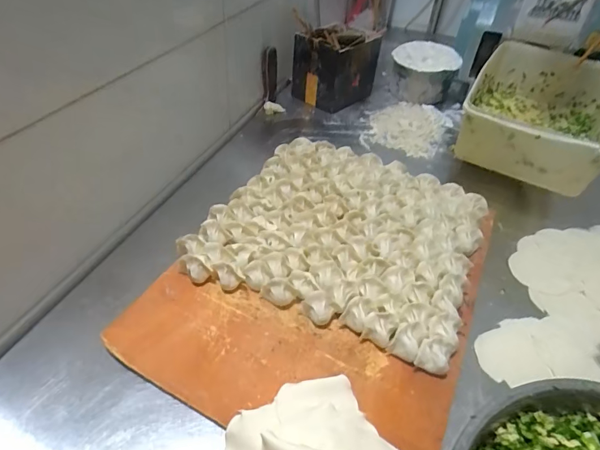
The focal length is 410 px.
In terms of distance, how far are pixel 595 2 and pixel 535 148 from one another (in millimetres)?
335

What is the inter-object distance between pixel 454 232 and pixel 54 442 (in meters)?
0.515

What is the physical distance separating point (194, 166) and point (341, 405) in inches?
18.15

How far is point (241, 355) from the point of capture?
448 mm

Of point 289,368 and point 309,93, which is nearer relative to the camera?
point 289,368

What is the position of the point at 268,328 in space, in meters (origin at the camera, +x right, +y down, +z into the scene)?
(-0.036, 0.118, 0.473)

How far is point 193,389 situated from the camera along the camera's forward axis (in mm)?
415

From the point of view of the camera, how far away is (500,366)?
46.3cm

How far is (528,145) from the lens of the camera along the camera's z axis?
22.91 inches

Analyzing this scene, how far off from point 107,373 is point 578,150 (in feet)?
2.081

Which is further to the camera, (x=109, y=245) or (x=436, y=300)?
(x=109, y=245)

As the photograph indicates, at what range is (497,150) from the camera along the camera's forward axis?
60.6cm

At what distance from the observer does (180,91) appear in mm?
666

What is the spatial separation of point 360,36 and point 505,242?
0.463m

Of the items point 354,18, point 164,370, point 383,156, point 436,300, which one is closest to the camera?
point 164,370

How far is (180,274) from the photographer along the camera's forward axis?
518 millimetres

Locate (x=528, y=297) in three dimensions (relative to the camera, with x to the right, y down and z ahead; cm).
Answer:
(29.3, 9.2, 53.8)

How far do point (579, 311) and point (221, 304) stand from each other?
0.445m

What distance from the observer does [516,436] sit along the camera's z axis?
0.349m

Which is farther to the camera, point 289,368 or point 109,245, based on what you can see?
point 109,245

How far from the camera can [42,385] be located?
1.371 feet

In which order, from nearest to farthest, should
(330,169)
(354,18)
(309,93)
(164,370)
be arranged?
(164,370), (330,169), (309,93), (354,18)

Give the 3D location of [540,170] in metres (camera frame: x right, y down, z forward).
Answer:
(0.347, -0.079, 0.597)
